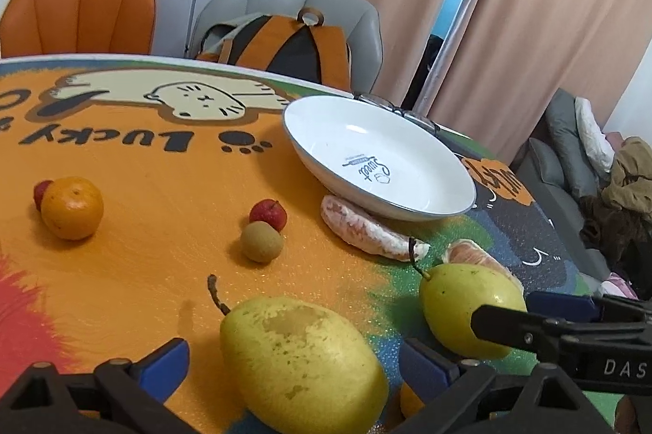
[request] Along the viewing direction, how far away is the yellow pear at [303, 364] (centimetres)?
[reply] In camera coordinates, the yellow pear at [303, 364] has a depth of 13.3 centimetres.
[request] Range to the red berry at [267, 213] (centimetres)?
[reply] Looking through the camera, the red berry at [267, 213] is about 24.2 centimetres away.
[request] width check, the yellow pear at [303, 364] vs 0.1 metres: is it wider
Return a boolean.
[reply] false
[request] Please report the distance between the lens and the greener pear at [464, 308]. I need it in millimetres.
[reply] The range from the camera to the greener pear at [464, 308] is 195 millimetres.
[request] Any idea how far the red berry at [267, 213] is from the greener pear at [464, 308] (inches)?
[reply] The vector from the red berry at [267, 213] to the greener pear at [464, 308] has a length of 5.7 inches.
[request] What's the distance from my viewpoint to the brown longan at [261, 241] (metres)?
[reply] The camera sees the brown longan at [261, 241] at a depth of 0.223 metres.
